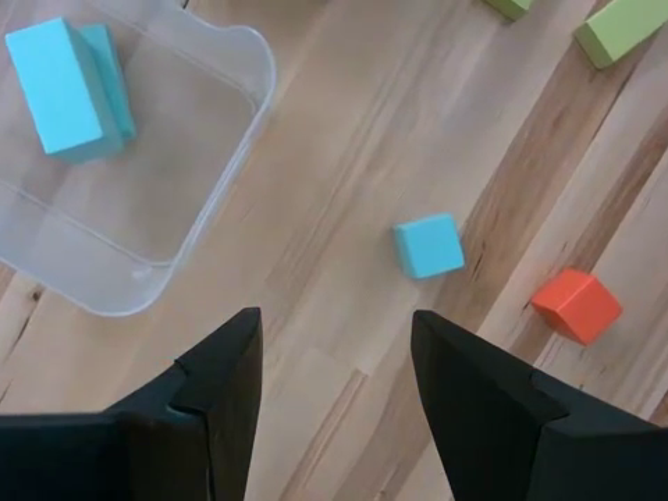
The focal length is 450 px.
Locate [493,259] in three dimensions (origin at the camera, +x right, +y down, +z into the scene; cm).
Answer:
(9.7, 0.6, 28.2)

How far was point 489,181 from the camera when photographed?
278mm

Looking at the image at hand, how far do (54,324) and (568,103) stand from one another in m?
0.338

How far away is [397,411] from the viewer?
11.02 inches

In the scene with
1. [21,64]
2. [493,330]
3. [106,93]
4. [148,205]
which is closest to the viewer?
[21,64]

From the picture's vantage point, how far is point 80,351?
26.3cm

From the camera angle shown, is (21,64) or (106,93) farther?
(106,93)

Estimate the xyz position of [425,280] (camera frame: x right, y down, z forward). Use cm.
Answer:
(5.5, 1.8, 27.7)

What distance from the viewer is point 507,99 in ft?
0.904

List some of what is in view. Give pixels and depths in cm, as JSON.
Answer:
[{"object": "small blue cube", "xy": [430, 247], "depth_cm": 25.0}, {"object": "small red cube", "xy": [578, 305], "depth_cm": 26.1}]

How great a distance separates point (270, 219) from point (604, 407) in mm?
220

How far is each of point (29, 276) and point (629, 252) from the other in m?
0.365

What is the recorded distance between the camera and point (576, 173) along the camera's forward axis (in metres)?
0.283

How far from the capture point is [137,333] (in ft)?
0.869

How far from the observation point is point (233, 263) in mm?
268

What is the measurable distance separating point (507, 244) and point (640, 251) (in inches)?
3.42

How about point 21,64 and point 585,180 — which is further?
point 585,180

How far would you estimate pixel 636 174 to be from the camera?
0.287 m
